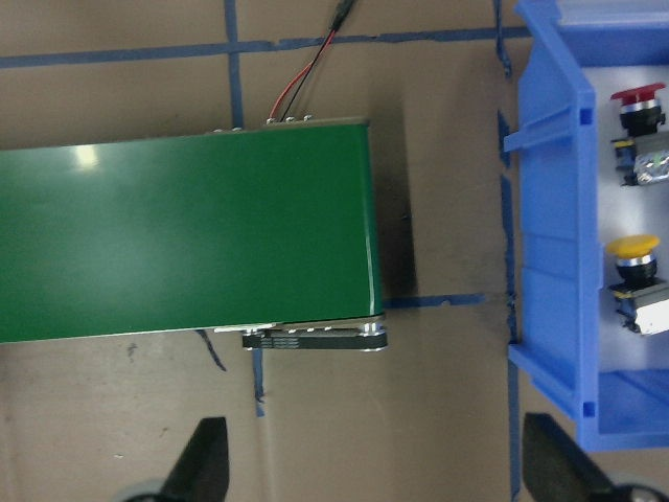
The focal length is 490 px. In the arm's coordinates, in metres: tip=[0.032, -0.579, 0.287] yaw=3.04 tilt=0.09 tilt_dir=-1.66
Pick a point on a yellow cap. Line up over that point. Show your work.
Yellow cap: at (632, 246)
Where the gripper would land: (353, 319)
Error right in the picture ≈ 0.225 m
Error up in the picture ≈ 0.052 m
Picture right, in the arm's axes = (cos(yaw), sin(yaw)) = (cos(3.04), sin(3.04)) = (-0.995, 0.101)
Picture up, in the arm's axes = (-sin(yaw), cos(yaw)) = (-0.101, -0.995)
Move = error right · picture right + error up · picture up = 0.225 · (-0.995, 0.101) + 0.052 · (-0.101, -0.995) = (-0.229, -0.029) m
Target = tip + move = (0.032, -0.579) + (-0.229, -0.029) = (-0.197, -0.608) m
Distance to move = √((-0.229)² + (-0.029)²) = 0.231 m
Lined up already (within 0.02 m)? 0.231 ≥ 0.02, so no
